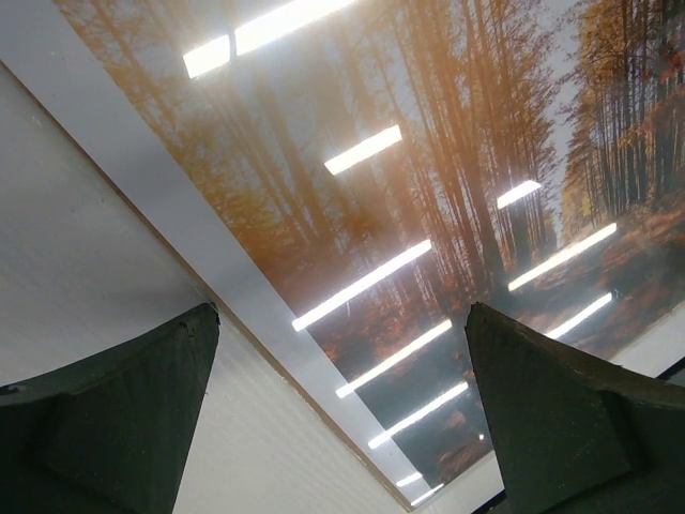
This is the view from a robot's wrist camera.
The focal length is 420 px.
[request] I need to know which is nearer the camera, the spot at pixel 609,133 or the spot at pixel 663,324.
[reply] spot at pixel 609,133
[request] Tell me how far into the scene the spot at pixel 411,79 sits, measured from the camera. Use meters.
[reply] 0.140
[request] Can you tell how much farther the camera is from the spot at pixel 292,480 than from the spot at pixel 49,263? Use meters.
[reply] 0.102
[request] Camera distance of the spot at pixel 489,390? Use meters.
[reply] 0.126
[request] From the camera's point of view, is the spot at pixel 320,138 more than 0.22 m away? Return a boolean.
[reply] false
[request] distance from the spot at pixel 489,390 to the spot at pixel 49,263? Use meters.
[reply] 0.134
